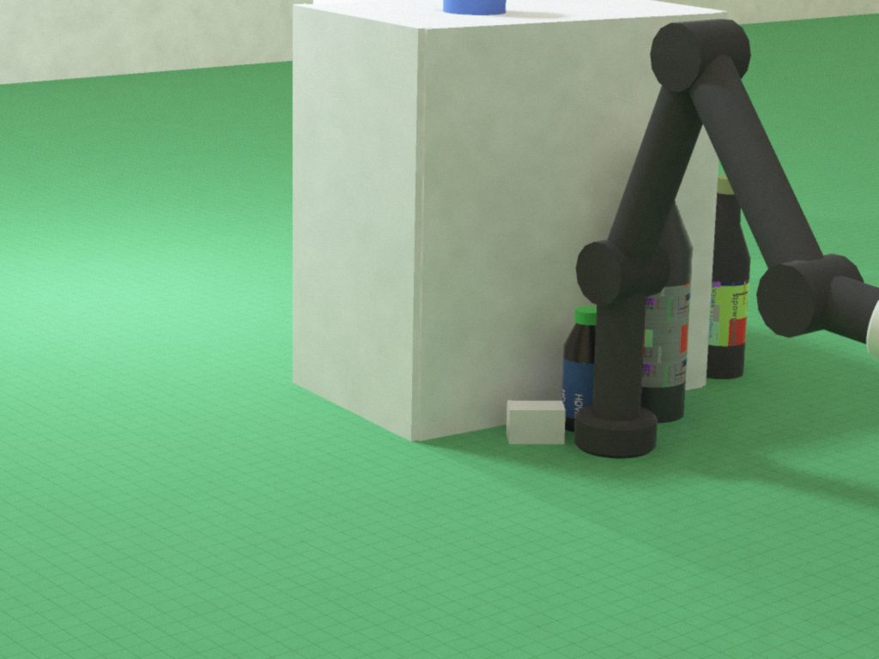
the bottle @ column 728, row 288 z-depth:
2.24 metres
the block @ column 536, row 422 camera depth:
2.02 metres
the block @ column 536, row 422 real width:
0.06 metres
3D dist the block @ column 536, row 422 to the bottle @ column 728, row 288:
0.35 metres
